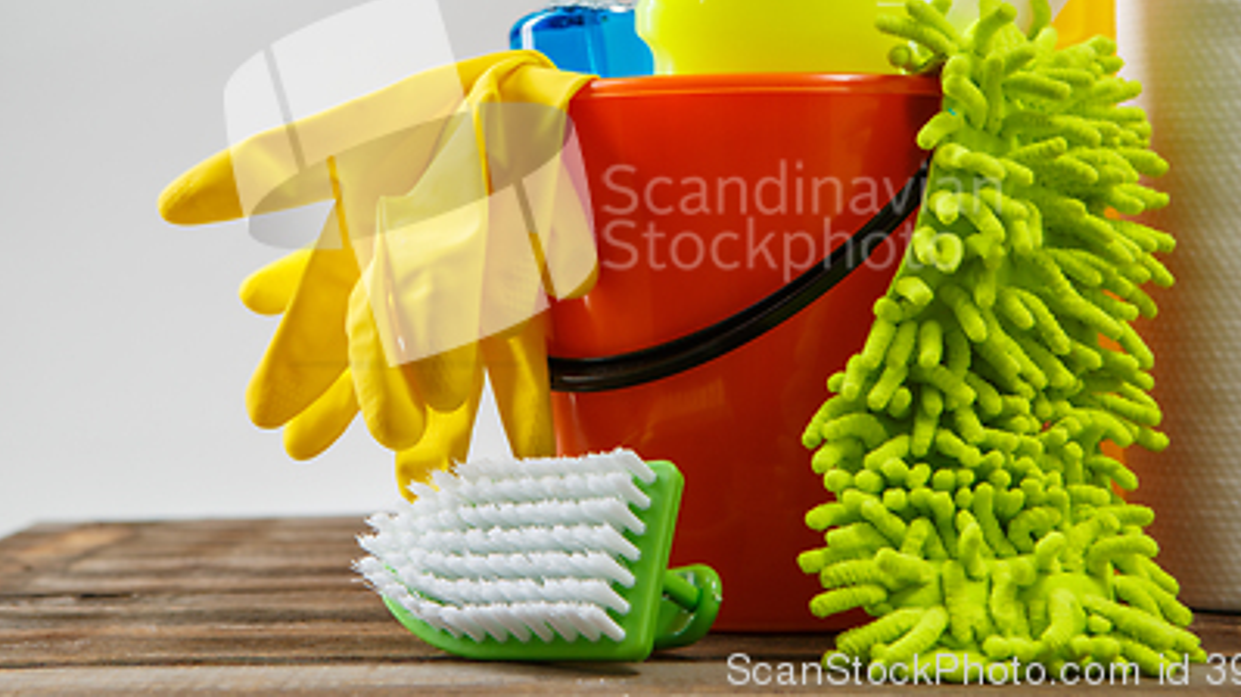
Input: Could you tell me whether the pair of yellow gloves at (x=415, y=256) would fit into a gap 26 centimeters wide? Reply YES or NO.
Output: YES.
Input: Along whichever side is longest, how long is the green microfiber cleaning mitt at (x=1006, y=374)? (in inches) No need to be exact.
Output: About 9 inches, I think.
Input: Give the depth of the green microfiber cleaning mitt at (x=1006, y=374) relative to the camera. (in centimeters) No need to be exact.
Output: 71 centimeters.
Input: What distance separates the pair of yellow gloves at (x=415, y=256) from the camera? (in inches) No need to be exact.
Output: Close to 28 inches.
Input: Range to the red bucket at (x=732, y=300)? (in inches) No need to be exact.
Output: That's 29 inches.
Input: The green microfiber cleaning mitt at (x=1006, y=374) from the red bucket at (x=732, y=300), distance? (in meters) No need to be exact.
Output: My estimate is 0.10 meters.
